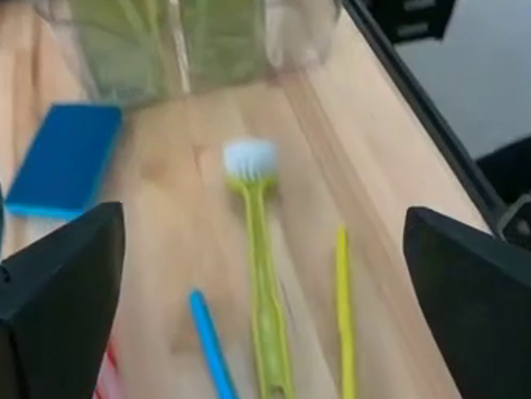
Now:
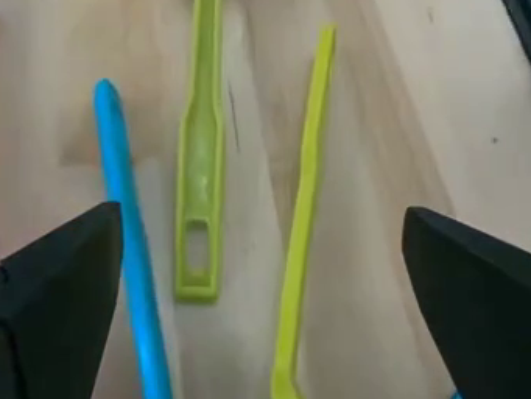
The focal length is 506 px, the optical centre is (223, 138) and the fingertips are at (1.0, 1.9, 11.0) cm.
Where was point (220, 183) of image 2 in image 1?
[287, 354]
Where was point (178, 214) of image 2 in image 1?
[261, 382]
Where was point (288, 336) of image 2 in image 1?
out of view
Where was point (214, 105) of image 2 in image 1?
[272, 294]
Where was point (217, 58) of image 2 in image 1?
[269, 260]
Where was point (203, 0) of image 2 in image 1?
[253, 219]
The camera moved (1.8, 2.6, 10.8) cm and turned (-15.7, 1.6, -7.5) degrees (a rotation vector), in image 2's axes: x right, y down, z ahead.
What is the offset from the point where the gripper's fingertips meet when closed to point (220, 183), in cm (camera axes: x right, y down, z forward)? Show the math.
In image 1: (287, 354)
Lens distortion: small
With the camera's turn undone = (287, 354) rotated by (15.7, -1.6, 7.5) degrees = (251, 209)
Shift in x = 251 − 220 = 31 px
Pixels from centre = 251 − 223 = 28 px
Depth = (focal length × move right − pixels from centre × move ahead) ÷ shift = (506 × 1.8 − 28 × 10.8) ÷ 31 = (910.8 − 302.4) ÷ 31 = 608.4 ÷ 31 = 19.6 cm
Right of the camera = (x − centre x) × depth ÷ focal length = (220 − 223) × 19.6 ÷ 506 = -0.1 cm
Down from the camera = (y − centre y) × depth ÷ focal length = (183 − 138) × 19.6 ÷ 506 = 1.7 cm
Offset = (right, down, depth) − fingertips = (-0.1, 1.7, 19.6) − (1.0, 1.9, 11.0) = (-1.1, -0.2, 8.6) cm
Would closing now pinch that exact spot? no
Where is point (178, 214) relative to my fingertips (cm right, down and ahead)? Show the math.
In image 1: (261, 382)
Lens distortion: small
With the camera's turn undone = (261, 382) rotated by (15.7, -1.6, 7.5) degrees = (223, 229)
Shift in x = 223 − 178 = 45 px
Pixels from centre = 223 − 223 = 0 px
Depth = (focal length × move right − pixels from centre × move ahead) ÷ shift = (506 × 1.8 − 0 × 10.8) ÷ 45 = (910.8 − 0) ÷ 45 = 910.8 ÷ 45 = 20.2 cm
Right of the camera = (x − centre x) × depth ÷ focal length = (178 − 223) × 20.2 ÷ 506 = -1.8 cm
Down from the camera = (y − centre y) × depth ÷ focal length = (214 − 138) × 20.2 ÷ 506 = 3.0 cm
Offset = (right, down, depth) − fingertips = (-1.8, 3.0, 20.2) − (1.0, 1.9, 11.0) = (-2.8, 1.1, 9.2) cm
Would closing now pinch that exact spot? no
